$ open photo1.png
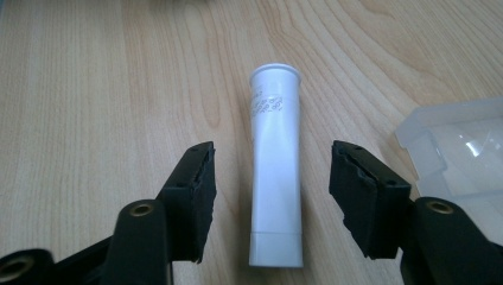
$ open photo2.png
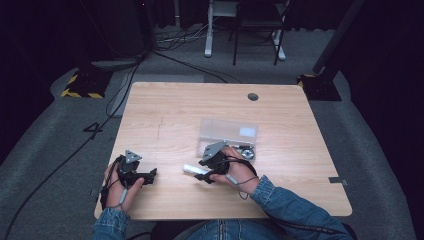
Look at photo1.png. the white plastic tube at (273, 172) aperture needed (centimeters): 2
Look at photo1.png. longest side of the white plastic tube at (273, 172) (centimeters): 9
